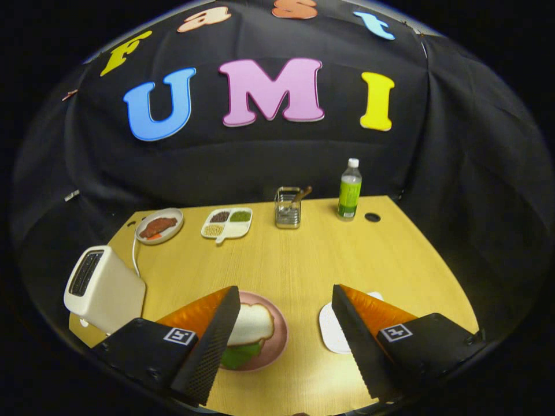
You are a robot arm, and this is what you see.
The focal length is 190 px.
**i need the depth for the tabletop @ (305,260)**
45.0 cm

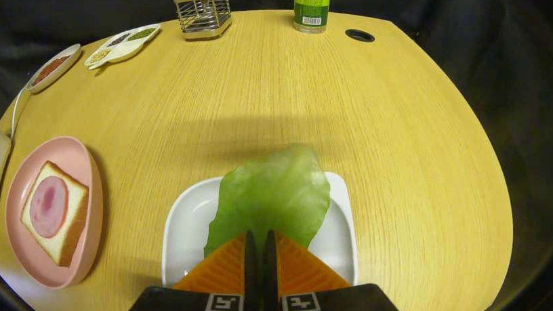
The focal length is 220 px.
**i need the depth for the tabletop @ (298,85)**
25.7 cm

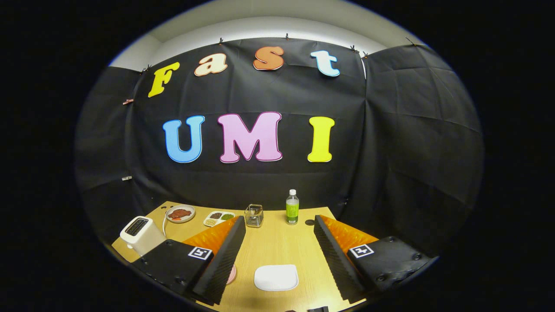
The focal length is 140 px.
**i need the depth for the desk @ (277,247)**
49.0 cm

